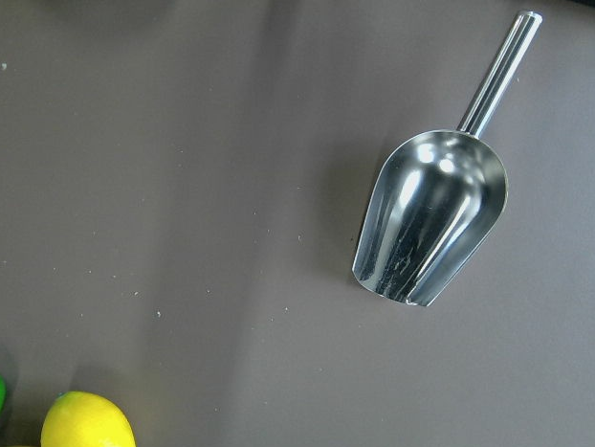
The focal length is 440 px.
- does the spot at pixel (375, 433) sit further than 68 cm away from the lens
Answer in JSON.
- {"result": false}
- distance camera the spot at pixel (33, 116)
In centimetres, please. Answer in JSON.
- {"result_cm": 38.9}
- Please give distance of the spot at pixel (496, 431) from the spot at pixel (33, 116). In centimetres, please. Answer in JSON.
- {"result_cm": 48.9}
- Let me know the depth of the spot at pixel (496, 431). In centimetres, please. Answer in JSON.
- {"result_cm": 38.3}
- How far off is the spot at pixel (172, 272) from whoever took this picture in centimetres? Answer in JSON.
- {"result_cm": 39.0}
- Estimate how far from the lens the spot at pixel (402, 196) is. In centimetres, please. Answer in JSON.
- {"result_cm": 35.1}
